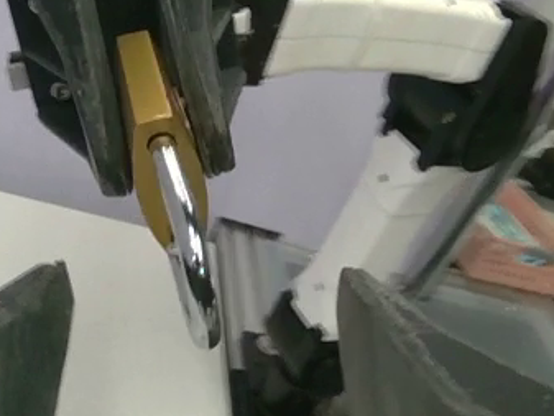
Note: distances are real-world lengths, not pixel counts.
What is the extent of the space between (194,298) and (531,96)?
41.3cm

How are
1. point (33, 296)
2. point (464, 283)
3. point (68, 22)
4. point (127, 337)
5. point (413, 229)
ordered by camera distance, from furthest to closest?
point (464, 283) → point (127, 337) → point (413, 229) → point (68, 22) → point (33, 296)

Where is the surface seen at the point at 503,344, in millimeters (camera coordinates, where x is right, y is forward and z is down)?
(315, 1021, 190)

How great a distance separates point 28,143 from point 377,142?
1.589 feet

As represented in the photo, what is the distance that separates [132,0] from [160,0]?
33 mm

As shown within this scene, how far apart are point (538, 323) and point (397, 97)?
0.695 metres

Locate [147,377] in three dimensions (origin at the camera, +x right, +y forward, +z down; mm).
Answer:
(-131, 711, 170)

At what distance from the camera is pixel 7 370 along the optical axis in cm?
10.2

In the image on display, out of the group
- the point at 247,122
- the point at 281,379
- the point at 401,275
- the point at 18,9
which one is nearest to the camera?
the point at 18,9

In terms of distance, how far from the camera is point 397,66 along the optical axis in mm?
444

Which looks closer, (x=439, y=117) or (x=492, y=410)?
(x=492, y=410)

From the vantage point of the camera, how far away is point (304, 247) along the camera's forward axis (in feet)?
3.342

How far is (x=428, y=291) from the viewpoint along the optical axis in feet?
3.333

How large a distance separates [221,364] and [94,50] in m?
0.619

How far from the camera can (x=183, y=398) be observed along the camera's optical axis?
0.707 m

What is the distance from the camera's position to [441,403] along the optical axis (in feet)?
0.259

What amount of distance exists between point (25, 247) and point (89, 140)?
65.3cm

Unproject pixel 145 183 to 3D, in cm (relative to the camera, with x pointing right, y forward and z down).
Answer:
(-3.2, 17.1, -0.6)

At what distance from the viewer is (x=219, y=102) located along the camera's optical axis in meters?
0.188

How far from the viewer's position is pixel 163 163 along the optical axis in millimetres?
164

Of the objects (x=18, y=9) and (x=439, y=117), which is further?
(x=439, y=117)

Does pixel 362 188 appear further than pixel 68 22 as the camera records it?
Yes

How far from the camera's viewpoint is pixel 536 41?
477 millimetres
